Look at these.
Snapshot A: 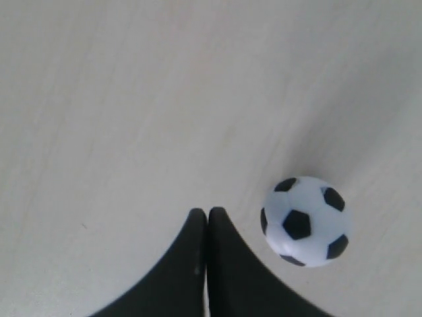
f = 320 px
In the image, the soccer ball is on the right.
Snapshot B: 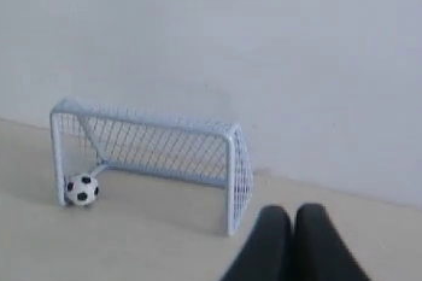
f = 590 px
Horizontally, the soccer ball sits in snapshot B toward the left.
